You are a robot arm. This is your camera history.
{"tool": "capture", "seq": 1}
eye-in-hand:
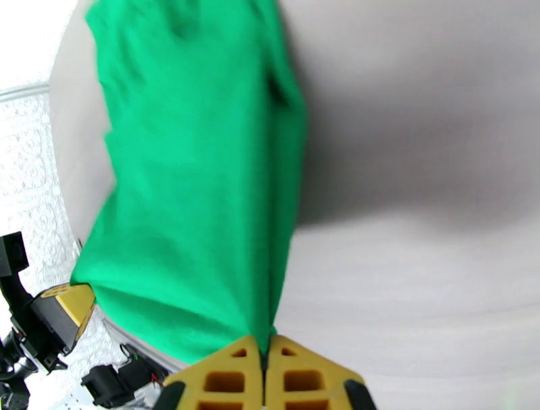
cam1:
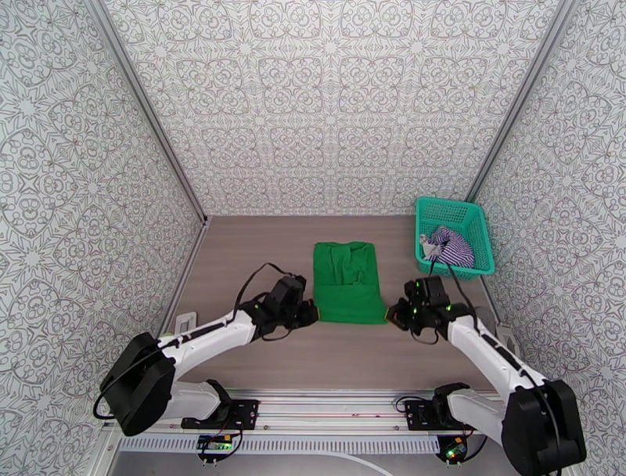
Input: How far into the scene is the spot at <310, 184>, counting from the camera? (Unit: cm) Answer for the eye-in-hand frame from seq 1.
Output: 14.9
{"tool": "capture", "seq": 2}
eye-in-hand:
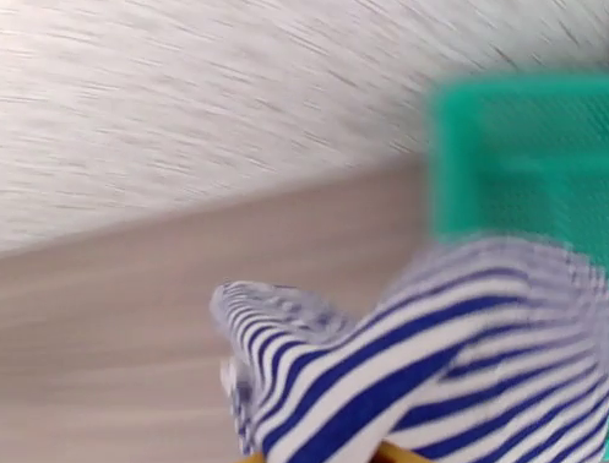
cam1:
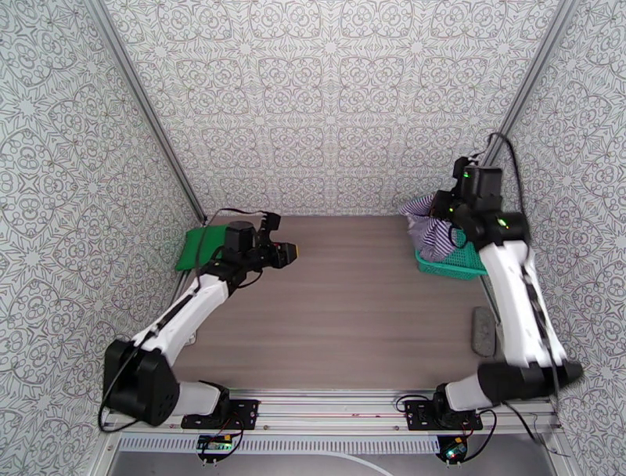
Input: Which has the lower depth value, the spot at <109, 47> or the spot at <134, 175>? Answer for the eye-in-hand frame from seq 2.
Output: spot at <109, 47>
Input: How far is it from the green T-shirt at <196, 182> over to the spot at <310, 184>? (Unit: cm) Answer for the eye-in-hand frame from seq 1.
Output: 7.9
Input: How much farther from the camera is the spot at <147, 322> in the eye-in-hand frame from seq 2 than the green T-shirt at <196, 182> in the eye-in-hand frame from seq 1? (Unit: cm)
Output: 38.1
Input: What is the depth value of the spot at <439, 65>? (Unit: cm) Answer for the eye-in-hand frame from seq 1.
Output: 9.1
